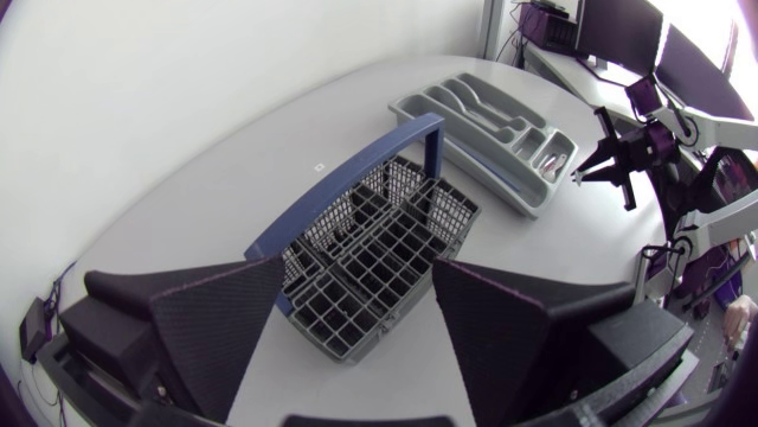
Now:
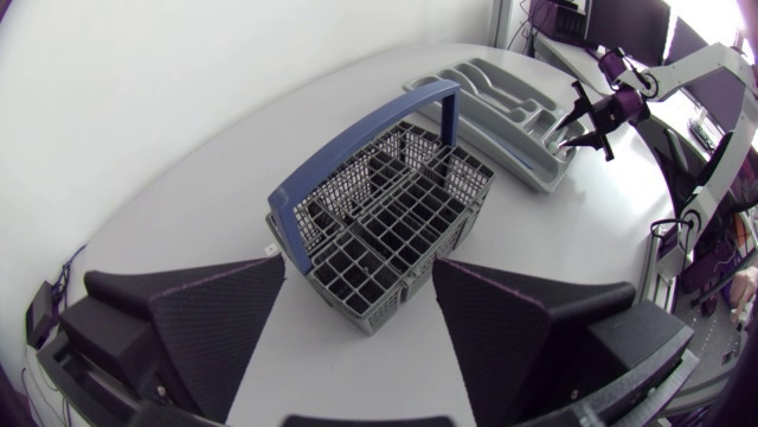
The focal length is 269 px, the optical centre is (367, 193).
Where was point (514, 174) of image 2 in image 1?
[500, 197]
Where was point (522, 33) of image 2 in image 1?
[512, 43]
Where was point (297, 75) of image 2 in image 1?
[282, 90]
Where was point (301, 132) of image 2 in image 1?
[285, 152]
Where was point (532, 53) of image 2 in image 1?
[522, 64]
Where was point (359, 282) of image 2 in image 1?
[339, 325]
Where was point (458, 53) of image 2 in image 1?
[447, 67]
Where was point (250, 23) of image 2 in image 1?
[233, 38]
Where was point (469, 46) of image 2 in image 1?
[458, 59]
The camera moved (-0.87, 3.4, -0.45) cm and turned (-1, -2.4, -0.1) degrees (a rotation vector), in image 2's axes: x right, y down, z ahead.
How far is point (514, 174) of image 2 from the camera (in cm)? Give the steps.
Same point in image 1: (500, 197)
Lens distortion: too large to triangulate
Depth ≈ 42.6 cm
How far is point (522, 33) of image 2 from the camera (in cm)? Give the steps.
Same point in image 1: (512, 43)
Lens distortion: too large to triangulate
Depth ≈ 117.2 cm
